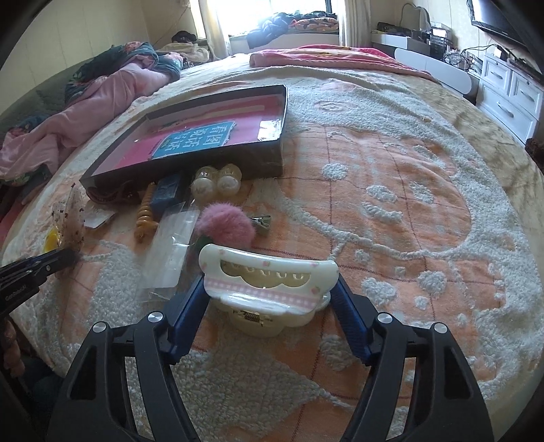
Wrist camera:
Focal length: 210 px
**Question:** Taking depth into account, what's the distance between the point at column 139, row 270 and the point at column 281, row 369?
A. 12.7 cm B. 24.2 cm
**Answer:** A

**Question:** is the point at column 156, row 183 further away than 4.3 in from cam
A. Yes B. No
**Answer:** A

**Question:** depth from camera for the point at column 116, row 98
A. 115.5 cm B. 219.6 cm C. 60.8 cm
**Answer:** C

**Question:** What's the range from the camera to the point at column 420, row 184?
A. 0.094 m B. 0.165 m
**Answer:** B

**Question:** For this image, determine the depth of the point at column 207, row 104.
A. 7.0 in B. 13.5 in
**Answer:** B

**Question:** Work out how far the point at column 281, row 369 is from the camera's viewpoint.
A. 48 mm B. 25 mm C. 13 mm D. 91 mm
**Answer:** D

